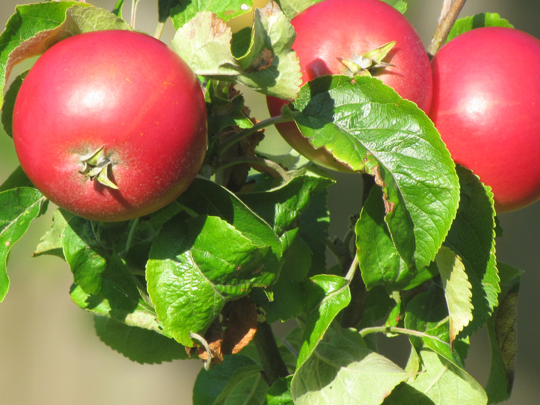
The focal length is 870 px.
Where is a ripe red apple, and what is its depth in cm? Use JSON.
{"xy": [110, 124], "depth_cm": 25.5}
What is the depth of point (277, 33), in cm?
26.1
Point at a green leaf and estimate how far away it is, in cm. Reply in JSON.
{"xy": [386, 155], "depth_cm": 27.1}
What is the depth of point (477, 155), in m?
0.298
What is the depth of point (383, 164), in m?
0.269
